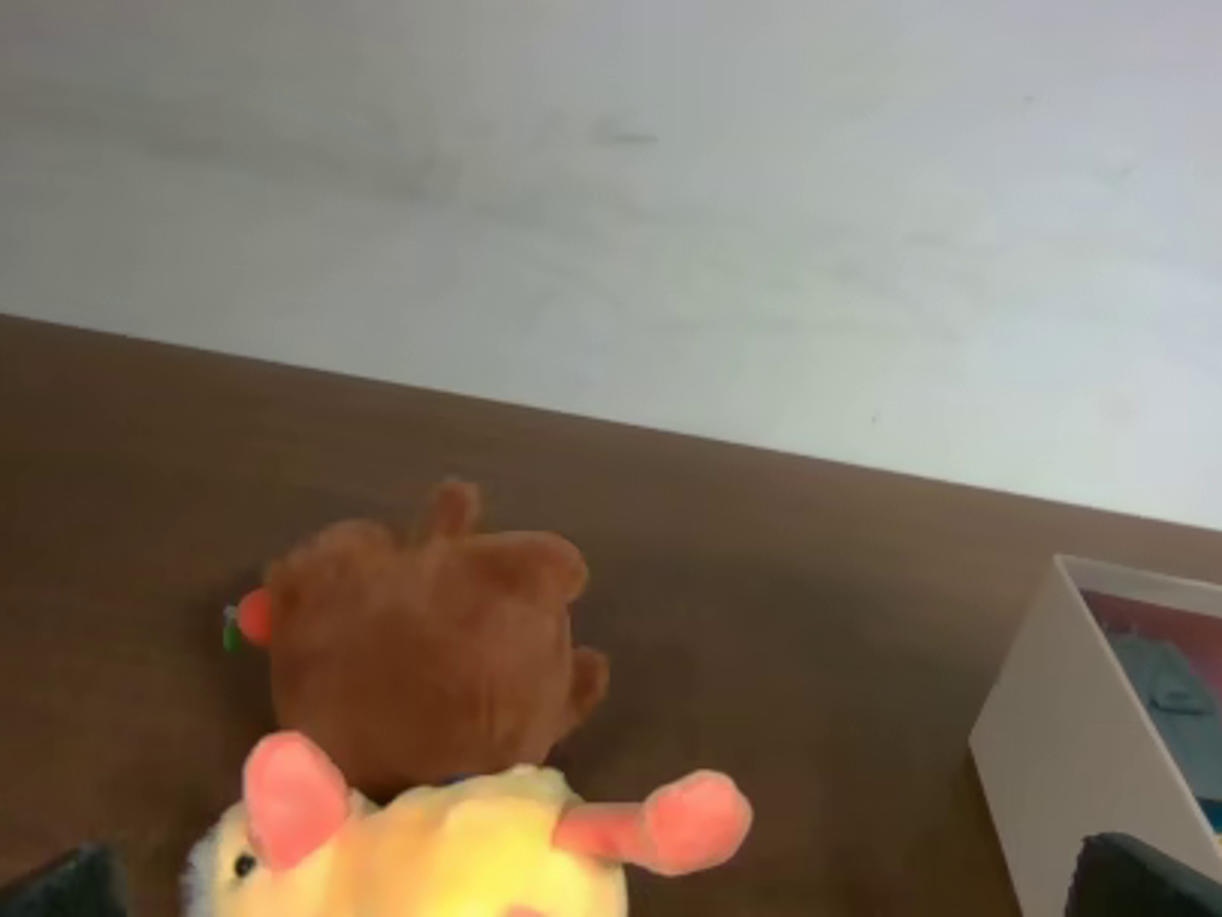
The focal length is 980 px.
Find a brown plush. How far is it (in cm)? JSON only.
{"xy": [439, 683], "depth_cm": 28.9}
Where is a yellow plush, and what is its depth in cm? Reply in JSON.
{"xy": [439, 903], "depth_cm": 21.9}
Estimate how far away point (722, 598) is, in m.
0.47
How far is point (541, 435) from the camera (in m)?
0.59
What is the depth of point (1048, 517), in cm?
60.9
